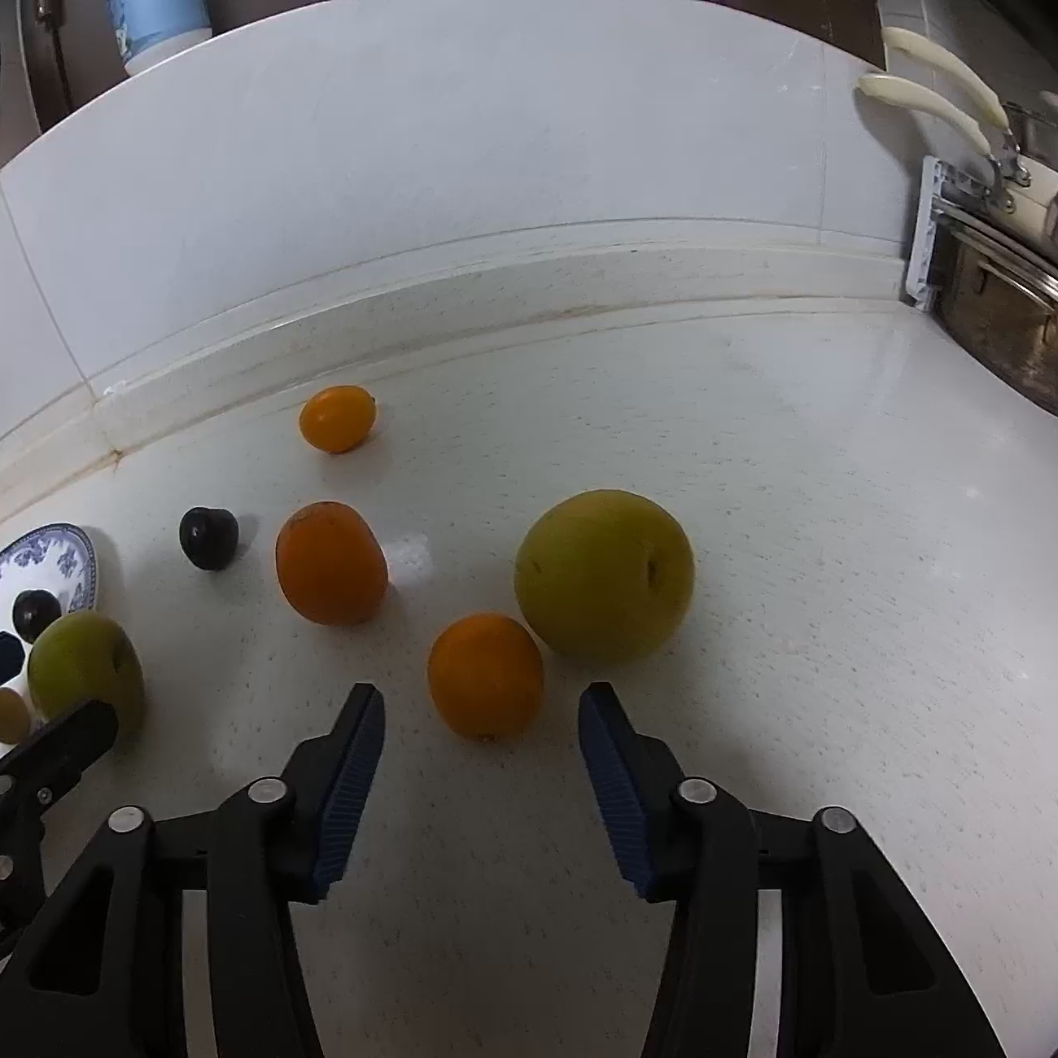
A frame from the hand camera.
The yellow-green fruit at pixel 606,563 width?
About 4.6 centimetres, judging by the image.

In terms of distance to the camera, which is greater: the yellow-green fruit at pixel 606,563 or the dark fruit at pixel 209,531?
That's the dark fruit.

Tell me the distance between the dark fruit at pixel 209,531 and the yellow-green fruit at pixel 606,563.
Roughly 15.5 centimetres in a straight line.

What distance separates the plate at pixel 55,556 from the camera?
I'd say 21.3 centimetres.

